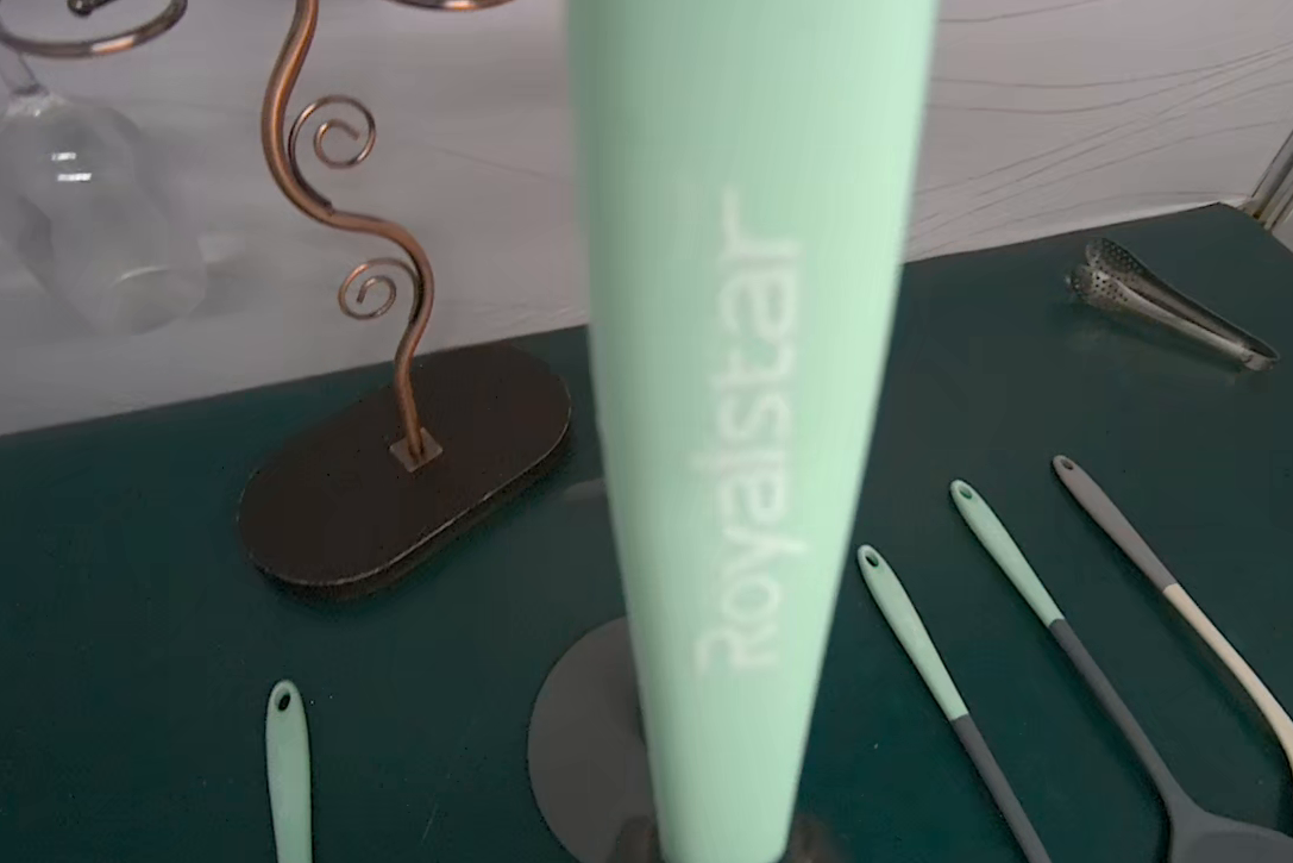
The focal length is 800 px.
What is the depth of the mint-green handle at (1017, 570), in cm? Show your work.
Real size: about 10.8 cm
Edges: (955, 481), (1053, 623)
Size in pixels = sqrt((1053 - 955)^2 + (623 - 481)^2) = 173 px
Depth = focal length * real size / size in pixels = 800 * 10.8 / 173 = 49.9 cm
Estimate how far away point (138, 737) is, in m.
0.412
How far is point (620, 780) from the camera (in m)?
0.419
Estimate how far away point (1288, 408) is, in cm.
65.3
